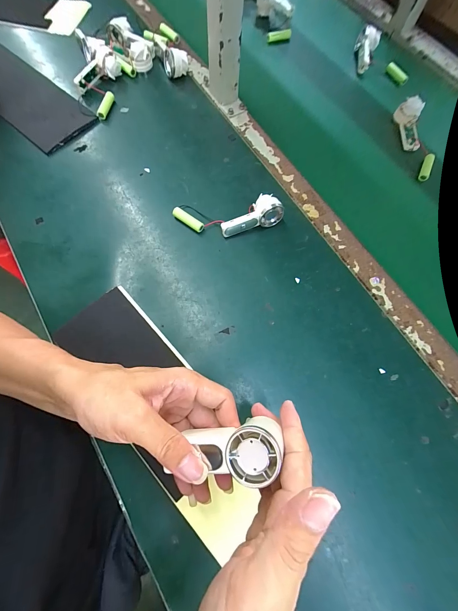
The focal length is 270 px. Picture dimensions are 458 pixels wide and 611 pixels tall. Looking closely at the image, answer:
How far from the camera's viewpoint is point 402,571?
11.25 inches

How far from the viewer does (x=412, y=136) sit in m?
0.47

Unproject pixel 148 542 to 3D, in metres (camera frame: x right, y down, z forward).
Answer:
(-0.085, 0.250, 0.286)

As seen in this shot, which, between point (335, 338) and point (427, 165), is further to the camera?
point (427, 165)

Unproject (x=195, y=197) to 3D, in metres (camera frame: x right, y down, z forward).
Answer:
(-0.055, -0.175, 0.440)

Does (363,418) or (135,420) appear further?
(363,418)

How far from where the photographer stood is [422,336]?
14.18 inches

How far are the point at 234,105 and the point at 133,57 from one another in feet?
0.71

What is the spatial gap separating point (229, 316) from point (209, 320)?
2.8cm

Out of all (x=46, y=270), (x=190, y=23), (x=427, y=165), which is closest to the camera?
(x=46, y=270)

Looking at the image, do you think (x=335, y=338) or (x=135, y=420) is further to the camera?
(x=335, y=338)

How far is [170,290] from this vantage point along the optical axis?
0.38 m

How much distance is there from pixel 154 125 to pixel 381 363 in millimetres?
542

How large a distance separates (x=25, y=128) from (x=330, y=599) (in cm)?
79.7

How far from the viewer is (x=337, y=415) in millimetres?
331

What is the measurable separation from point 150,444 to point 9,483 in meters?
0.19

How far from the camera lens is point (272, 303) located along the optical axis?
0.38 m

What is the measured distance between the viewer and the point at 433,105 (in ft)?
1.71

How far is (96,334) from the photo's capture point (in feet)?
1.15

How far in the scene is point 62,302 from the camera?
36.8 cm

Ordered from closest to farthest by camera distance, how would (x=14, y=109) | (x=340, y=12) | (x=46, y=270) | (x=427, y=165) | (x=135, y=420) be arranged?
(x=135, y=420) < (x=46, y=270) < (x=427, y=165) < (x=14, y=109) < (x=340, y=12)

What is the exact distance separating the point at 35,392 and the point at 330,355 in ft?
1.06

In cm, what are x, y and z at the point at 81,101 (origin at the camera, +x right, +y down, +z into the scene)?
(-27.5, -38.0, 50.5)
